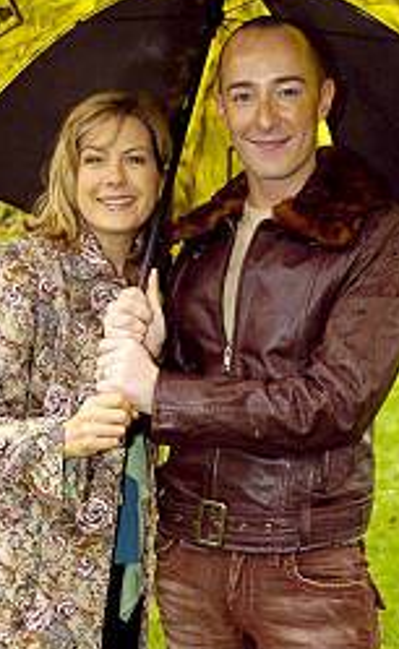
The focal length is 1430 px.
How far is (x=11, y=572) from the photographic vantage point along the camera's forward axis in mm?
3575

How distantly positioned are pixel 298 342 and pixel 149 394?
0.39 meters

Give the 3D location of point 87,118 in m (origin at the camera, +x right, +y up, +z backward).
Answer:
(-0.27, 0.50, -3.56)

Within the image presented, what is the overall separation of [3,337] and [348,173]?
915 millimetres

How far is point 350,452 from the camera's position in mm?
3448

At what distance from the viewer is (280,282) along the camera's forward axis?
3370 mm

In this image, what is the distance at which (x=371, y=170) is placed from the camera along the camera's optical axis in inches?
137

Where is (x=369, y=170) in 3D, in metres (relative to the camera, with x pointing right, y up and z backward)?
(0.40, 0.36, -3.46)

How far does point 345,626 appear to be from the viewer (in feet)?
10.9

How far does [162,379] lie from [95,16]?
106 cm

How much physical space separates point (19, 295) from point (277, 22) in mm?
891

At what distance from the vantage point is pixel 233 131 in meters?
3.46

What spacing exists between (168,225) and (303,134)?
1.36 feet

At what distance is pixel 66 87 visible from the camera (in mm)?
3901

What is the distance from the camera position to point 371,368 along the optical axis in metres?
3.22

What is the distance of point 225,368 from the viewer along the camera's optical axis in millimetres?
3437

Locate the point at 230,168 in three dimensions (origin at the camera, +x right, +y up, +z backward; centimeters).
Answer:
(9, 44, -414)

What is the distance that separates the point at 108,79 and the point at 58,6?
9.9 inches
